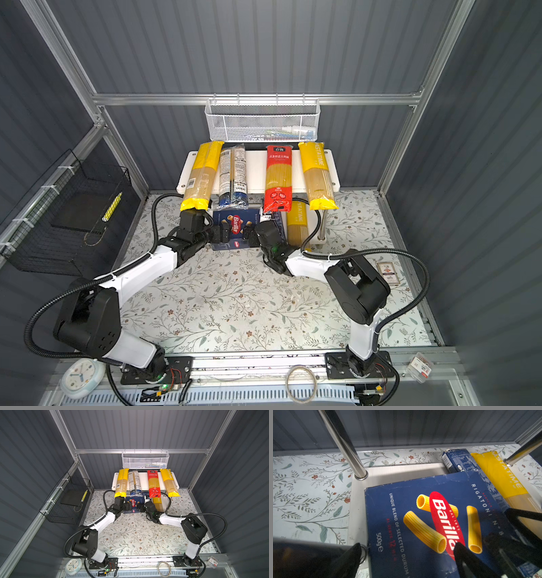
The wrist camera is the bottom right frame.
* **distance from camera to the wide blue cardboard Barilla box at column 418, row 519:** 117 mm.
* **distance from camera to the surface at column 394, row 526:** 111 mm.
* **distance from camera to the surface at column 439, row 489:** 140 mm.
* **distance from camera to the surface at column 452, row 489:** 143 mm.
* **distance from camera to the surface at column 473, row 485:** 151 mm.
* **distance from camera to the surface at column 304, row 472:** 281 mm.
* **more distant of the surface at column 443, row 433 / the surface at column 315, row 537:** The surface at column 443, row 433.
